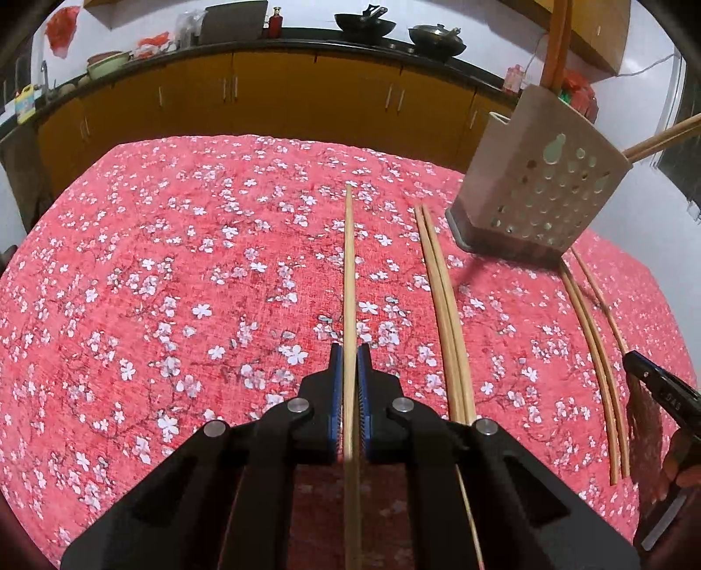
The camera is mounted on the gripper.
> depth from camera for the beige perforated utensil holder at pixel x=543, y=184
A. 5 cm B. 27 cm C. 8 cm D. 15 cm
D.
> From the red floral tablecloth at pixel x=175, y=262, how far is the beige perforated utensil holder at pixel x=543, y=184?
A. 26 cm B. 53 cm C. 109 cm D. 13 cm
A.
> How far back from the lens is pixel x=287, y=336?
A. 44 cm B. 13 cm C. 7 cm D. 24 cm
B.
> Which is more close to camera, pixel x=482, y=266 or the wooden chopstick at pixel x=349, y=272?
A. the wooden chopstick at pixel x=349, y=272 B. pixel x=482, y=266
A.
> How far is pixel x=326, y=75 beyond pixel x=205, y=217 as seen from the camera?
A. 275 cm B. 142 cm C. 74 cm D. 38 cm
C.
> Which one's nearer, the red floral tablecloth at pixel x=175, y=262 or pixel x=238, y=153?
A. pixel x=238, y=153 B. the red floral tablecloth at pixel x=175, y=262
B.
